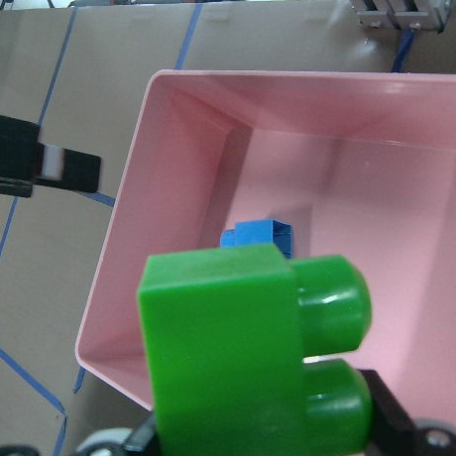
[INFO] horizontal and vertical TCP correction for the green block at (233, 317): Left 1.3 centimeters, up 3.9 centimeters.
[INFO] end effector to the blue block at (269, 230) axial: 20.9 centimeters.
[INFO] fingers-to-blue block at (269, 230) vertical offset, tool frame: Up 3.3 centimeters.
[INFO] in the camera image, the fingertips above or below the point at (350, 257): Below.
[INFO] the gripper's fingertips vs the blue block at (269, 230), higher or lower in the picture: Lower.
